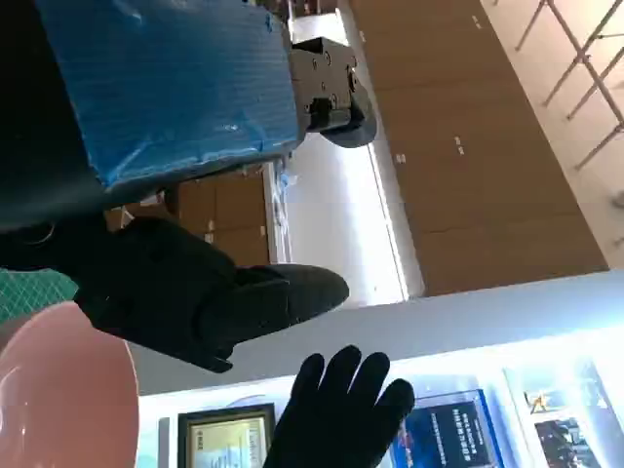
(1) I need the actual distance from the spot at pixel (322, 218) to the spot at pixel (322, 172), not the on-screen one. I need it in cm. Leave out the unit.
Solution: 34.7
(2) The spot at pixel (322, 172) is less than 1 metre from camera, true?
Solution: no
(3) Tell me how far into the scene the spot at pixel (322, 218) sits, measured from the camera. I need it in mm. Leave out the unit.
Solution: 2304
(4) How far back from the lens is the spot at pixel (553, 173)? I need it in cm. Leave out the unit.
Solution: 209.4
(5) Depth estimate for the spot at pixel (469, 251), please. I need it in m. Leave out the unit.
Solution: 1.913
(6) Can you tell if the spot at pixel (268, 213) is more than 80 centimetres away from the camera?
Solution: yes
